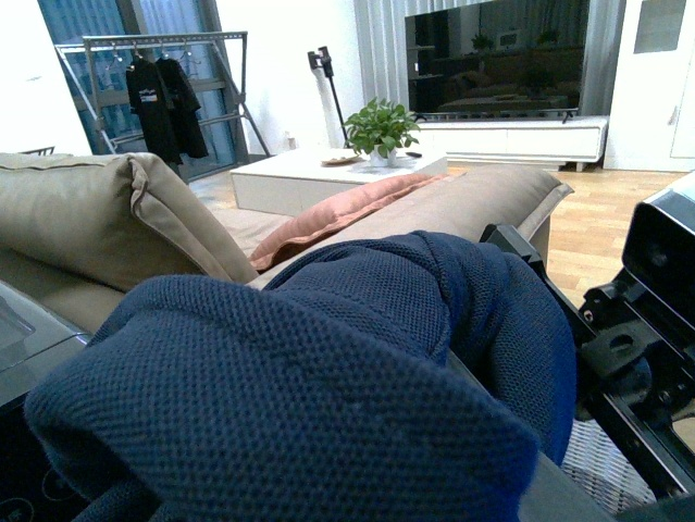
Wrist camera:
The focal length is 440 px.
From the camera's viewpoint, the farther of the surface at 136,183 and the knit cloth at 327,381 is the surface at 136,183.
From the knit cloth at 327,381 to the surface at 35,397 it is 49 mm.
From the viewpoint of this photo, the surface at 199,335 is 64 mm away.
